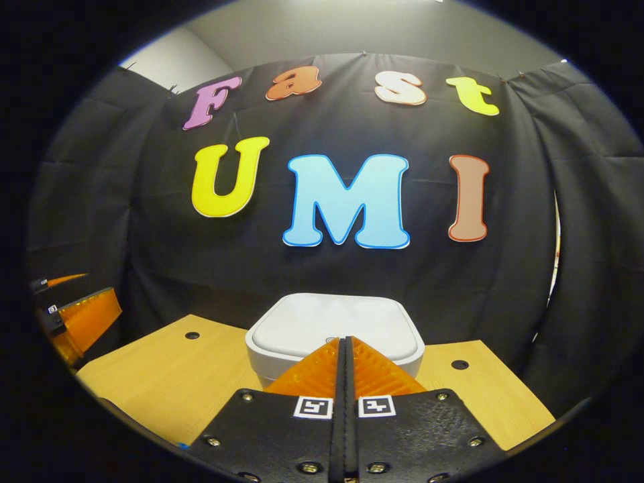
Of the spot at 336,180 and the spot at 205,247, which sits deeper in the scene? Answer: spot at 205,247
For the log: distance between the spot at 332,251 and the small black-and-white square sticker at 314,407 in inches? Number only. Answer: 20.5
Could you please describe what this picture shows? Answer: A fisheye view over a black and orange gripper shows a white container on a light wooden table, with colourful letters spelling "Fast UMI" on a black curtain behind it.
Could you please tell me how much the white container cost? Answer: Sorry, the photo can't tell me that.
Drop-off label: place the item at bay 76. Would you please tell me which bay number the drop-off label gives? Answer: Bay 76.
which one closer to camera, the small black-and-white square sticker at 314,407 or the spot at 492,151? Answer: small black-and-white square sticker at 314,407
